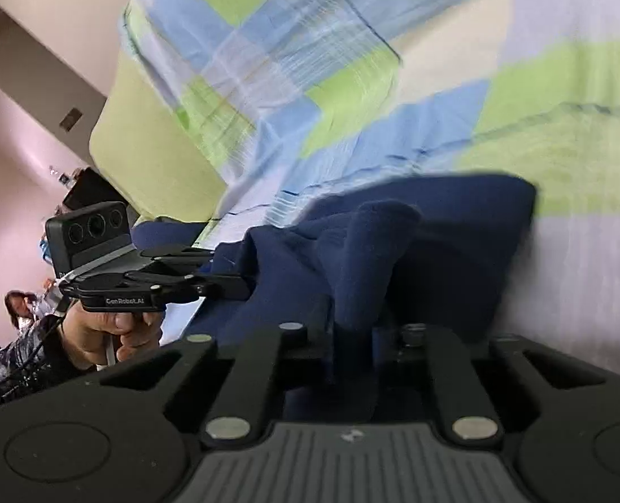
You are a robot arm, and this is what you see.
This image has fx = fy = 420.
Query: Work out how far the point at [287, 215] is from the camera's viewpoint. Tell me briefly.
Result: Approximately 45.4 cm.
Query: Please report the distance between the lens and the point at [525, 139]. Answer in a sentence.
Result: The camera is 20.7 cm from the point at [525, 139].
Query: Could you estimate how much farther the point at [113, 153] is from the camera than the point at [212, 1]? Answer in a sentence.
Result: It's 66.6 cm deeper.
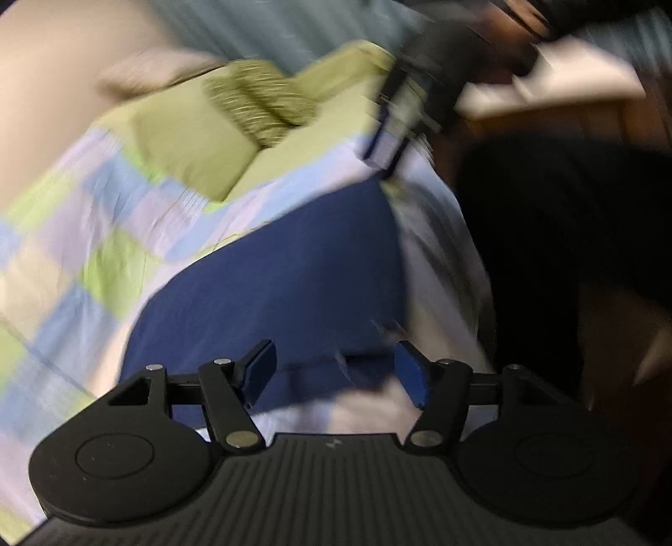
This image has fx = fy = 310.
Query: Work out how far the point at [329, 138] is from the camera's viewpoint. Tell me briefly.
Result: Approximately 77.8 cm.
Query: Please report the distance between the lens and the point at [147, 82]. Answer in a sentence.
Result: The camera is 83.7 cm from the point at [147, 82].
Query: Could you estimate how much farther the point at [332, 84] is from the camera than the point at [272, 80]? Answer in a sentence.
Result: It's 25.2 cm deeper.
